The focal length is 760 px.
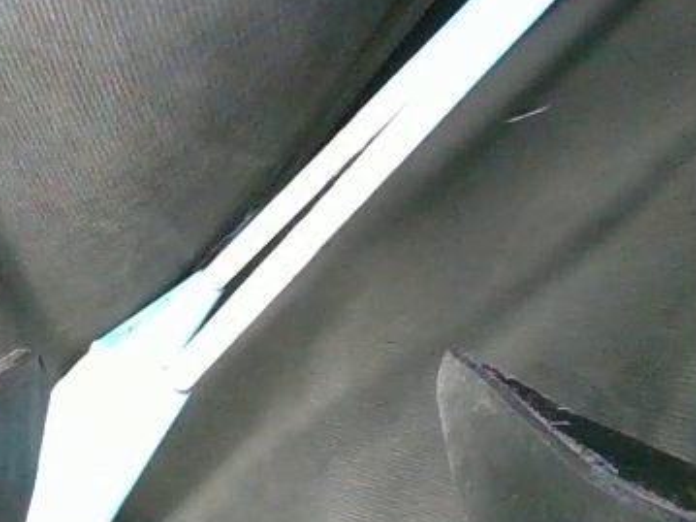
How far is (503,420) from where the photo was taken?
11.1cm

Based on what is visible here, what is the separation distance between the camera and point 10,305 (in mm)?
192

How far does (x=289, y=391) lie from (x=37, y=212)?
0.432ft

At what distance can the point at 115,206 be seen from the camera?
172mm

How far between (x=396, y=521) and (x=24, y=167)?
0.557 ft

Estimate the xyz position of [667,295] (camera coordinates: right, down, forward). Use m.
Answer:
(0.087, 0.010, 0.220)

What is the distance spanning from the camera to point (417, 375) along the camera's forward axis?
9.91 inches

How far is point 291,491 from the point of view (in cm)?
27.3

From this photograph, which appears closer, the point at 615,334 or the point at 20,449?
the point at 20,449

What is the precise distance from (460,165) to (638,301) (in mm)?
66

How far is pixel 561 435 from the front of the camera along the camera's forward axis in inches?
3.98

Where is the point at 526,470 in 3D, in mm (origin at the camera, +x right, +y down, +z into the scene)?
(23, 28, 103)

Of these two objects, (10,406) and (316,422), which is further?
(316,422)

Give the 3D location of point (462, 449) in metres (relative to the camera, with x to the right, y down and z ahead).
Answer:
(0.019, 0.032, 0.131)

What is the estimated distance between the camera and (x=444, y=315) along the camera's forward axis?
0.812 ft

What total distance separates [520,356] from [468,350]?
0.016 meters

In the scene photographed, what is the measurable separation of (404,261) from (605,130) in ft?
0.235

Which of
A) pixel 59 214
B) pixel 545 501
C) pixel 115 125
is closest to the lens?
pixel 545 501

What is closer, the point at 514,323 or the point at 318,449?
the point at 514,323

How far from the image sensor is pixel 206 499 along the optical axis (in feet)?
0.953

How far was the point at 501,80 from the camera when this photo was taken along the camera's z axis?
0.239 metres

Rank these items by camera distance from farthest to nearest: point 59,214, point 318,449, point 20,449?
point 318,449 > point 59,214 > point 20,449

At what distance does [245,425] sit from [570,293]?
0.126m
